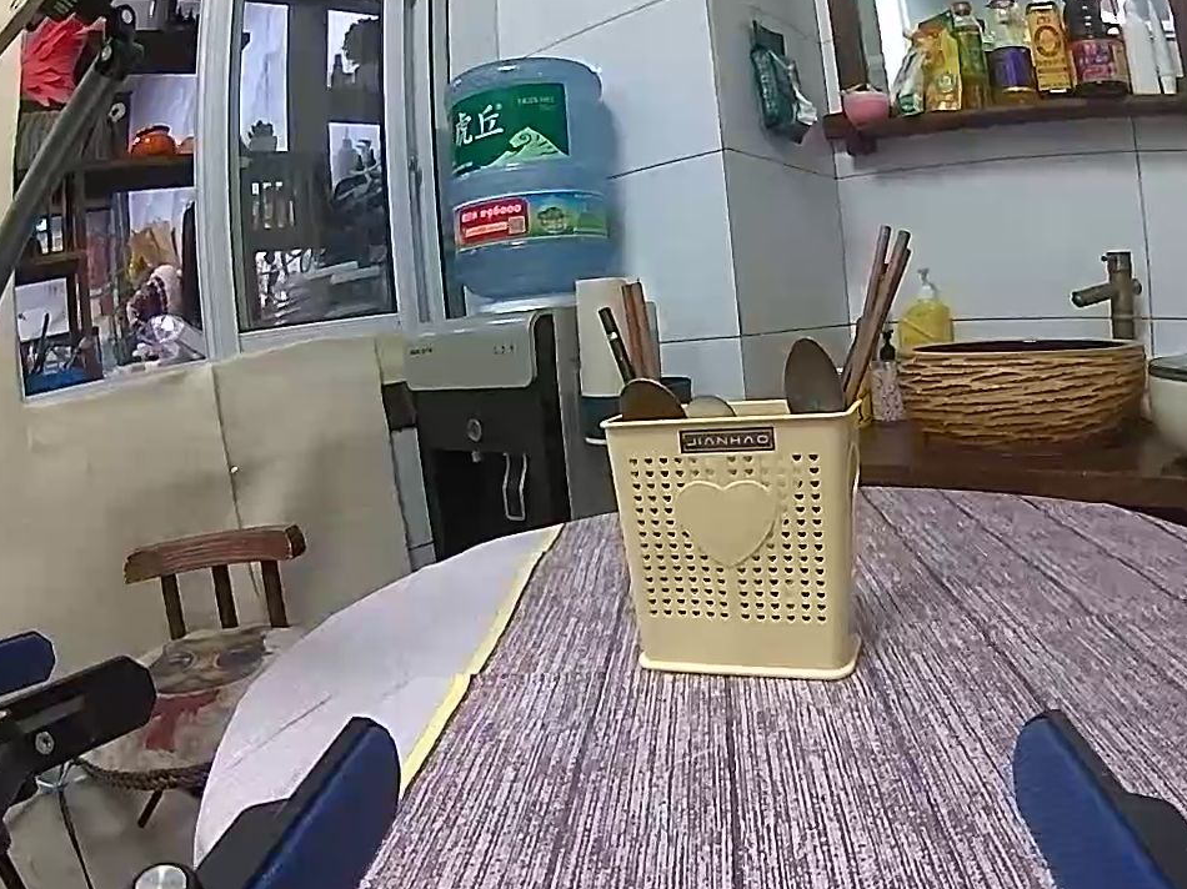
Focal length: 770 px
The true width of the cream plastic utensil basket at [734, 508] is 13.2 cm.
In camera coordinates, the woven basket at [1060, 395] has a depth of 89.8 cm.
